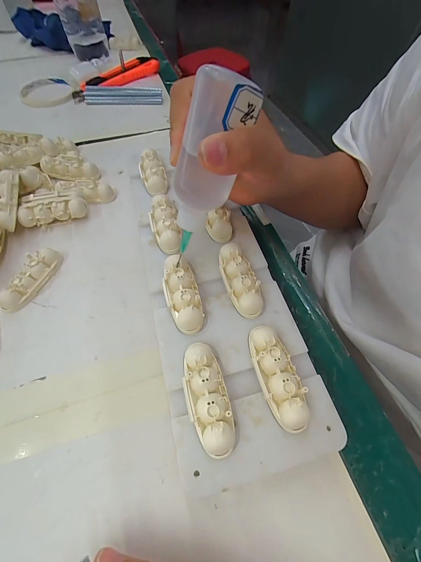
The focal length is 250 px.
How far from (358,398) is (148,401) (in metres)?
0.148

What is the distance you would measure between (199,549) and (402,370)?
17.6cm

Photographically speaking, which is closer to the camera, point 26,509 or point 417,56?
point 26,509

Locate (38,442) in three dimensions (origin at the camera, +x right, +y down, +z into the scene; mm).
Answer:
(-111, 104, 161)

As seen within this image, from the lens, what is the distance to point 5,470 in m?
0.154

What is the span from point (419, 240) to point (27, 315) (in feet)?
0.989

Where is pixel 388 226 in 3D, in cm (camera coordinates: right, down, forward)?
(13.7, -4.2, 19.1)

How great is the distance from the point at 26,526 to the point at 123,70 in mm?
554

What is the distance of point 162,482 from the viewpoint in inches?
5.93

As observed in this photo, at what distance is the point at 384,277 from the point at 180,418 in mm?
183

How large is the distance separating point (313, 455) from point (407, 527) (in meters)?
0.066

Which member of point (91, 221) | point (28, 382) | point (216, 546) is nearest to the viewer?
point (216, 546)

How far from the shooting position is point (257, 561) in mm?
132

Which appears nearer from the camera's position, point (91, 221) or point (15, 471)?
point (15, 471)

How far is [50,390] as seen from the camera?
0.580 feet

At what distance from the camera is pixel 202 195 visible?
160 millimetres

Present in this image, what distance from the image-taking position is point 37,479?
15.1cm

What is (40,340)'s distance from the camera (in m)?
0.196

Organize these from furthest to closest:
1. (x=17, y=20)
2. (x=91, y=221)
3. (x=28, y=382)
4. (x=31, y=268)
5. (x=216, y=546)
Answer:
(x=17, y=20) > (x=91, y=221) > (x=31, y=268) > (x=28, y=382) > (x=216, y=546)

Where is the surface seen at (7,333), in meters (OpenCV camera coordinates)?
(-0.162, 0.042, 0.198)

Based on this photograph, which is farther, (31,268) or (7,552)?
(31,268)

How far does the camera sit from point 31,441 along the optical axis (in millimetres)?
161

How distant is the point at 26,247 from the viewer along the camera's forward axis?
0.794 ft
